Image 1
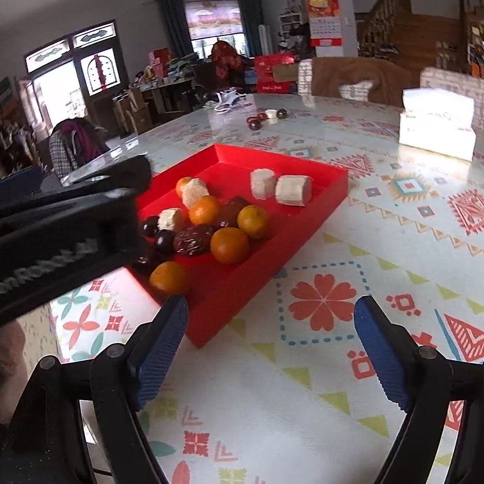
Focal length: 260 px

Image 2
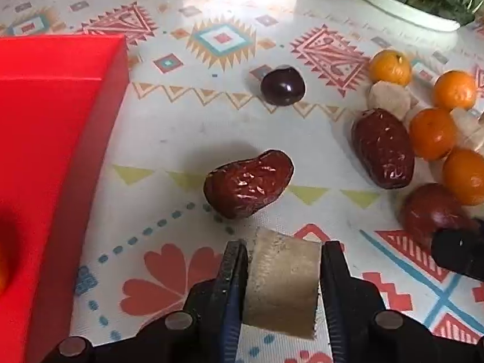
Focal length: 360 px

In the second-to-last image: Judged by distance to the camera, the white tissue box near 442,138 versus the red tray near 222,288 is farther.
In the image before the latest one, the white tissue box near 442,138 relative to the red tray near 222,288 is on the right.
